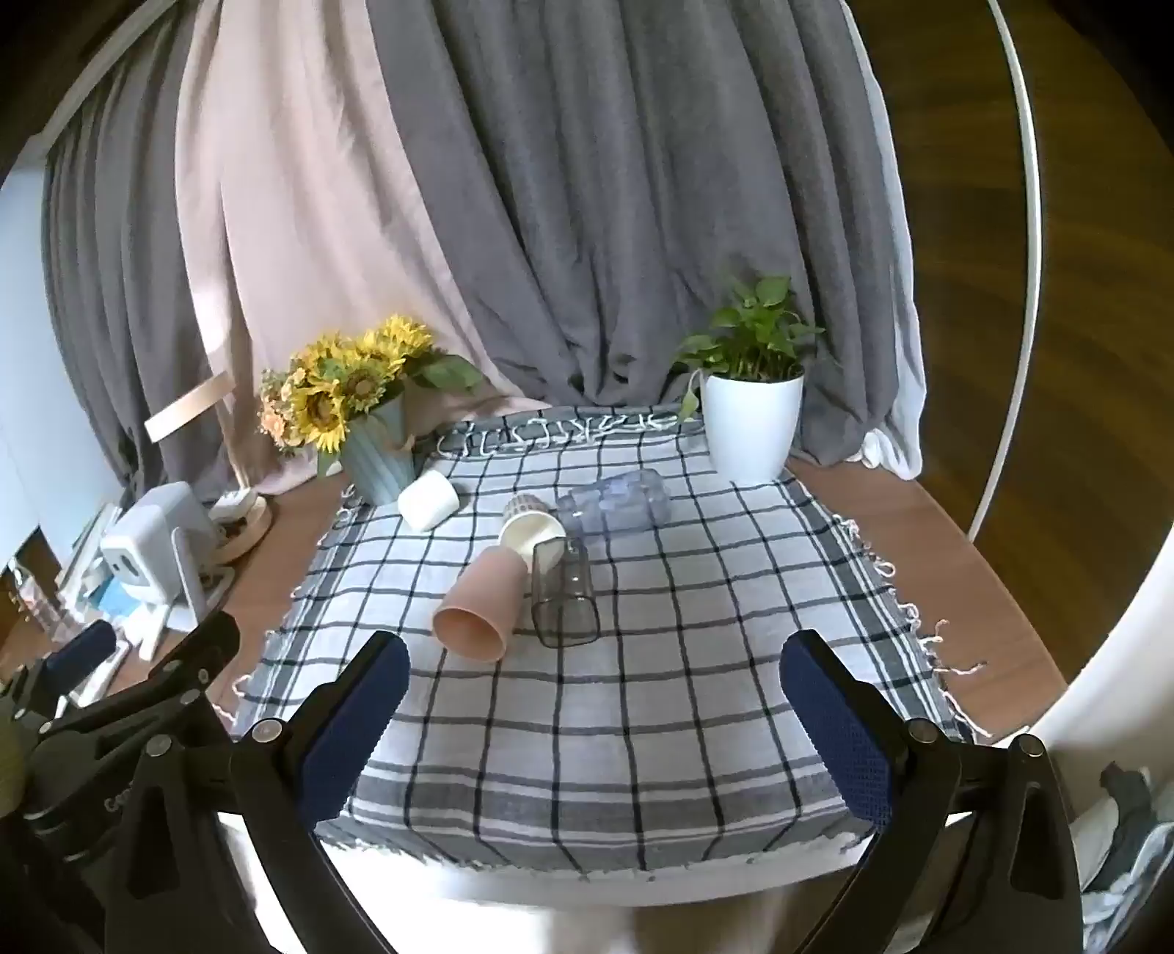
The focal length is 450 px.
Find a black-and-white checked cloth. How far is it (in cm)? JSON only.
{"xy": [650, 746], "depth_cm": 31.7}
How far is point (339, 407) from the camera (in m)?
0.479
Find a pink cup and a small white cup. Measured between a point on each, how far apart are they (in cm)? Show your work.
Pink cup: at (483, 601), depth ≈ 38.4 cm
Small white cup: at (430, 501), depth ≈ 57.5 cm
Offset across the image ≈ 14.9 cm
Depth offset = 57.5 − 38.4 = 19.1 cm
Distance = √(offset across the image² + depth offset²) = √(14.9² + 19.1²) = 24.2 cm
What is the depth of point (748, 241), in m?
0.515
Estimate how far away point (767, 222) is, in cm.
48.4
